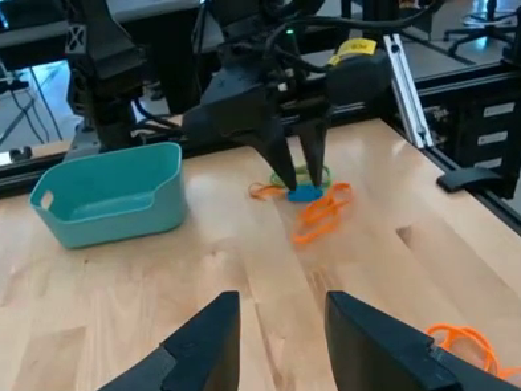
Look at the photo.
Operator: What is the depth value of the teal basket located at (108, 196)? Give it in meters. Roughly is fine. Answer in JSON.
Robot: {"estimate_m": 0.50}
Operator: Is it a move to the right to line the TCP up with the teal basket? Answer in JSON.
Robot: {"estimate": false}
